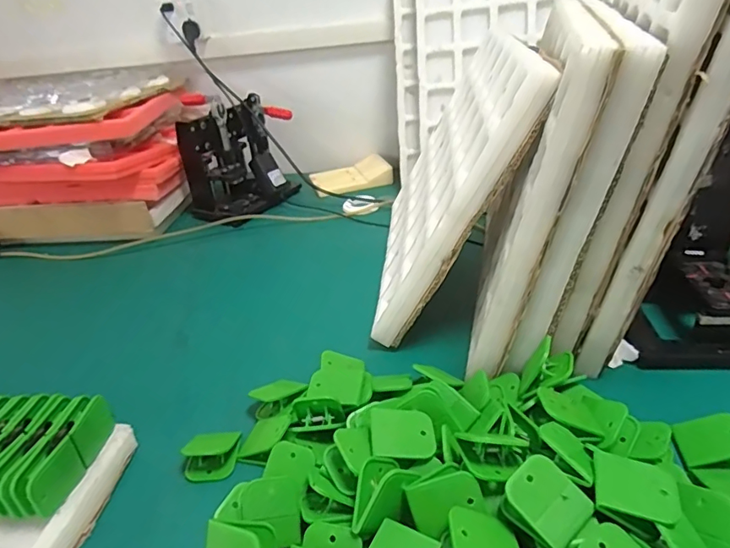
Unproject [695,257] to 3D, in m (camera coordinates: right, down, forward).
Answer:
(0.404, -0.020, 0.629)

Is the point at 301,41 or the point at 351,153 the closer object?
the point at 301,41

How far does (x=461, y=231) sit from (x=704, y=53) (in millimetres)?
251

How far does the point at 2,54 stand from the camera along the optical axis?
45.36 inches

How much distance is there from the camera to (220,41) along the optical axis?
1.11m

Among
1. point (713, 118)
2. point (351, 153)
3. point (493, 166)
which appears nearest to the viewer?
point (713, 118)

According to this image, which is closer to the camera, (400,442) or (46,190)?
(400,442)

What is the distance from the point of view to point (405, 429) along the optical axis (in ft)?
1.47

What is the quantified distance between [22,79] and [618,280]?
4.190ft

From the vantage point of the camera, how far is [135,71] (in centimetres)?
110.2

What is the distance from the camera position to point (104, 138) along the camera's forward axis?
2.908ft

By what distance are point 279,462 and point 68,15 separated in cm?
118.2

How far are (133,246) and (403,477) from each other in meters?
0.74

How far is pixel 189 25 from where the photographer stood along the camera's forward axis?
1.07 metres

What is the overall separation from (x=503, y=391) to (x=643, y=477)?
15.8 centimetres

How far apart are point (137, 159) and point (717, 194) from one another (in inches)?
35.26

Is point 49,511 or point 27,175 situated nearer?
point 49,511

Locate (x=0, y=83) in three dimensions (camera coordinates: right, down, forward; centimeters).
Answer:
(-83.3, -43.5, 117.6)

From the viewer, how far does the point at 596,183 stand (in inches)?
16.79

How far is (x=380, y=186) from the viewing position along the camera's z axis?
3.633 feet

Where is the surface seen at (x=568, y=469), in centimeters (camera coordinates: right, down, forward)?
(15.6, 15.0, 39.4)

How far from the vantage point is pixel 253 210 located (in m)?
1.04

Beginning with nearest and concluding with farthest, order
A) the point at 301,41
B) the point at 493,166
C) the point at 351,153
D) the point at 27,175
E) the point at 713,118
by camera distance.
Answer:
the point at 713,118, the point at 493,166, the point at 27,175, the point at 301,41, the point at 351,153
